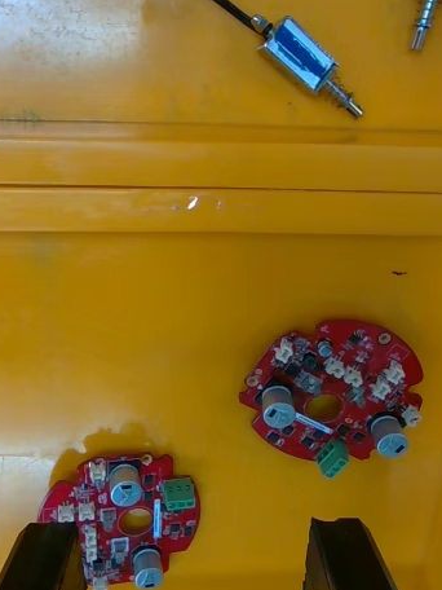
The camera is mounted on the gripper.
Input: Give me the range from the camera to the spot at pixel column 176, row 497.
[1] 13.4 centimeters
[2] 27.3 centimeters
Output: [2] 27.3 centimeters
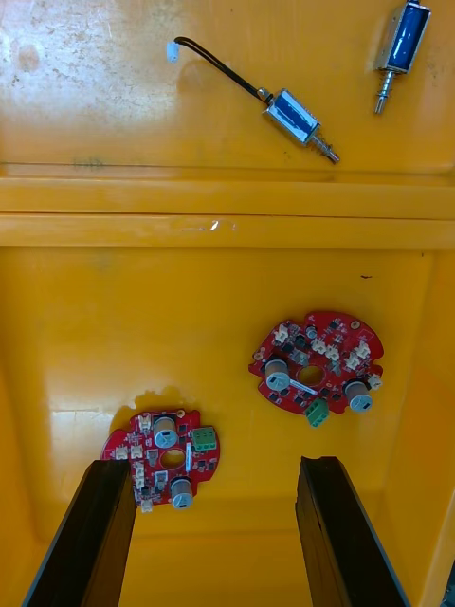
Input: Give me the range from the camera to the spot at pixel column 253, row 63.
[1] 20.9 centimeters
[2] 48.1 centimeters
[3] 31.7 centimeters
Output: [1] 20.9 centimeters
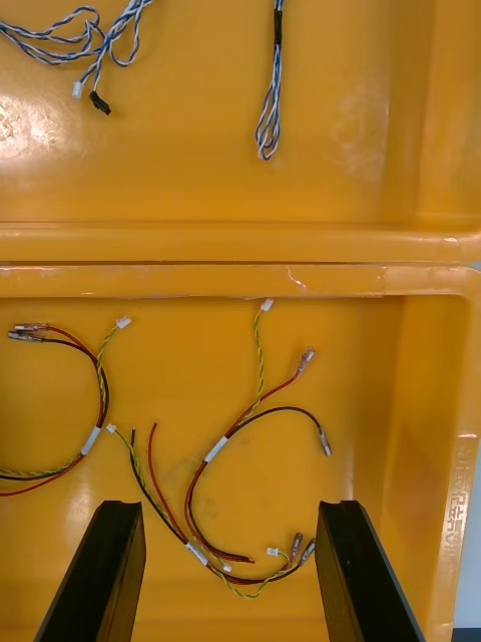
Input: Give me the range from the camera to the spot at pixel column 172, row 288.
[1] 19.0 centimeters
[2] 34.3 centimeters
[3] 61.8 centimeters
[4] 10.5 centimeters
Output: [1] 19.0 centimeters
